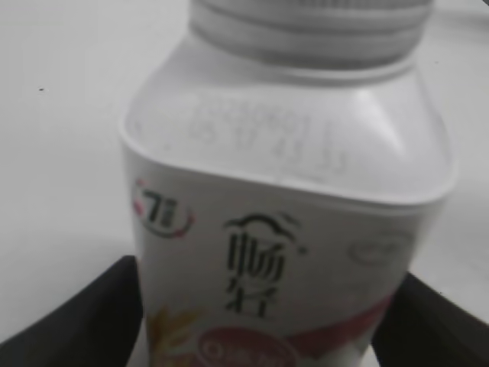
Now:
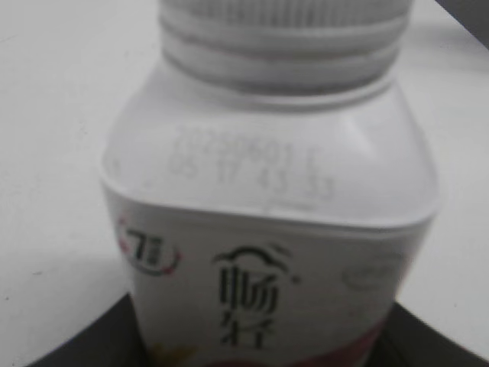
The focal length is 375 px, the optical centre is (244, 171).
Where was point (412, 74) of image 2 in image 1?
[447, 39]
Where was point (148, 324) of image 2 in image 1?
on the gripper
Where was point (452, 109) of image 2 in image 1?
[475, 61]
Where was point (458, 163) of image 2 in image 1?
[474, 88]
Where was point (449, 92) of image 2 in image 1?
[475, 51]
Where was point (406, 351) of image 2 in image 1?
on the gripper
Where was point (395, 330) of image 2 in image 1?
on the gripper
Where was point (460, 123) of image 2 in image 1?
[480, 69]
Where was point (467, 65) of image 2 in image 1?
out of view
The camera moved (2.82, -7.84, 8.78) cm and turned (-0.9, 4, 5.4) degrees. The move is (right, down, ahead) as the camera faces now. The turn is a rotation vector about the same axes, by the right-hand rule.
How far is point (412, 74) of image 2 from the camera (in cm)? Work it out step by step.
Same point in image 1: (447, 39)
Lens distortion: small
Corrected for the turn = (447, 39) rotated by (0.9, -4, -5.4) degrees = (402, 20)
Shift in y = 20 - 74 = -54 px
Pixels from centre = 20 - 171 = -151 px
Depth = (focal length · move down - pixels from centre · move ahead) / shift = (375 · (-7.84) - (-151) · 8.78) / (-54) = (-2940 - (-1325.78)) / (-54) = -1614.22 / (-54) = 29.9 cm
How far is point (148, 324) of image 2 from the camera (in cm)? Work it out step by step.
Same point in image 1: it moves with the camera, so can't triangulate
Estimated depth ≈ 8.1 cm
